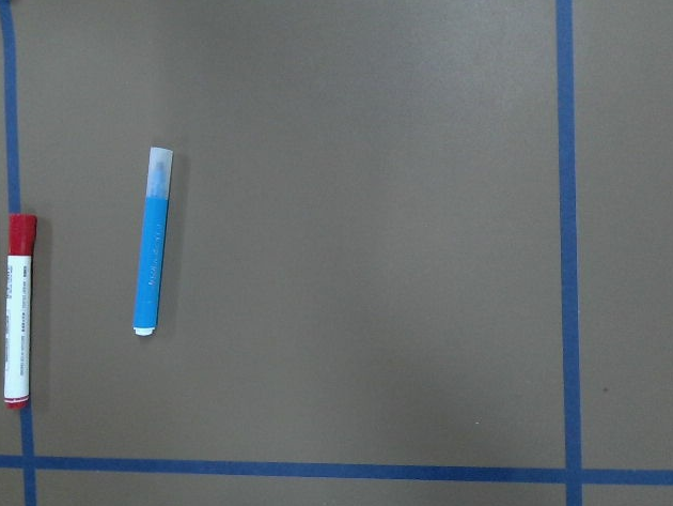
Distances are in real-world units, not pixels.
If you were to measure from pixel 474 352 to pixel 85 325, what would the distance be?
284mm

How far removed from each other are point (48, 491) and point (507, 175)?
411 millimetres

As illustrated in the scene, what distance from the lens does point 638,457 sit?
0.319 metres

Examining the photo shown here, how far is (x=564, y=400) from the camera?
0.325 m

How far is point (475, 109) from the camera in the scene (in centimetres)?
32.9

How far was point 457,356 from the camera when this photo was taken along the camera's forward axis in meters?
0.334

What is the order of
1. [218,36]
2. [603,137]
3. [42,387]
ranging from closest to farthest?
1. [603,137]
2. [218,36]
3. [42,387]

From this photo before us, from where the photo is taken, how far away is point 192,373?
14.13 inches

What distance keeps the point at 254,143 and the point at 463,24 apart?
0.535ft

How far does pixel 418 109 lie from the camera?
33.4cm

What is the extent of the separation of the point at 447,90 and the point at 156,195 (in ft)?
0.701

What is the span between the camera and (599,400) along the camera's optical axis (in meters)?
0.322

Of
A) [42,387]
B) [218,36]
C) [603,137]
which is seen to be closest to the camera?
[603,137]

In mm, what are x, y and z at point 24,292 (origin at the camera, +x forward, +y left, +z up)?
(365, 232, -29)

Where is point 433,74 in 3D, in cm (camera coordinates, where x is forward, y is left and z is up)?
(33.2, -6.5, 12.1)

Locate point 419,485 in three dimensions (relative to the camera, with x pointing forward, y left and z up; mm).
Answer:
(338, -57, -159)

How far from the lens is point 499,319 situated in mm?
329

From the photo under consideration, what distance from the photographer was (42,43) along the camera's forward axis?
37.0 cm

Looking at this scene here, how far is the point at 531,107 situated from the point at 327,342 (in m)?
0.209

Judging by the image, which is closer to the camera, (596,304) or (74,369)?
(596,304)

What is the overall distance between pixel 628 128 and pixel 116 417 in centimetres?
40.9

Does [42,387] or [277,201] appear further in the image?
[42,387]
